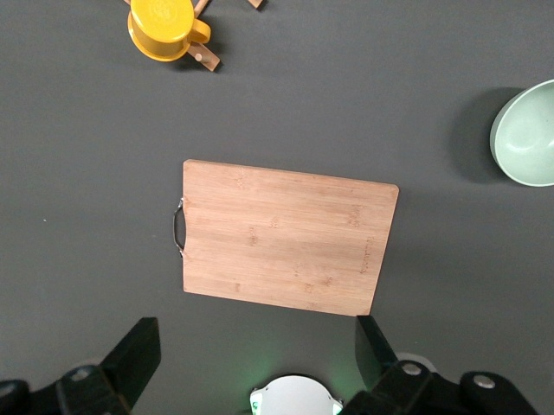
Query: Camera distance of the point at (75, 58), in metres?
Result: 0.49m
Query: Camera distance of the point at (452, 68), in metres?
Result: 0.45m
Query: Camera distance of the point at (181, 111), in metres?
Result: 0.50m
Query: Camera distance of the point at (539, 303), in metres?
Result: 0.55m
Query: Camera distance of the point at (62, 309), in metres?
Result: 0.64m
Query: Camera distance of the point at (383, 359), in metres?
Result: 0.11m
